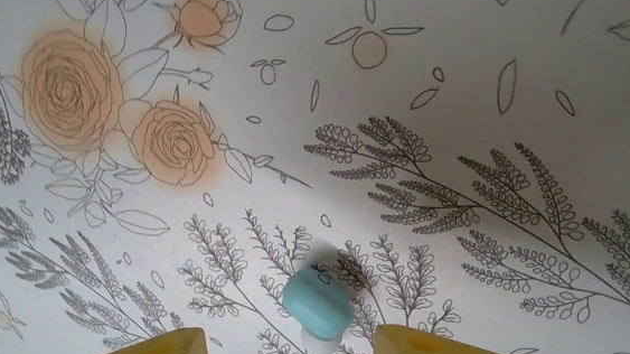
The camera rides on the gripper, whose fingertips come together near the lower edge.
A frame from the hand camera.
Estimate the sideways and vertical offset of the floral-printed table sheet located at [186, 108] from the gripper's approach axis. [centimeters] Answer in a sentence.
The sideways and vertical offset from the gripper's axis to the floral-printed table sheet located at [186, 108] is 3.1 cm to the left and 3.5 cm up.
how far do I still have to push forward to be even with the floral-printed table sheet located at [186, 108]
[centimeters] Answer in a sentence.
The remaining forward travel before the fingers are even with the floral-printed table sheet located at [186, 108] is 6.0 cm.
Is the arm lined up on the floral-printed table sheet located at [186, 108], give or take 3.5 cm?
no
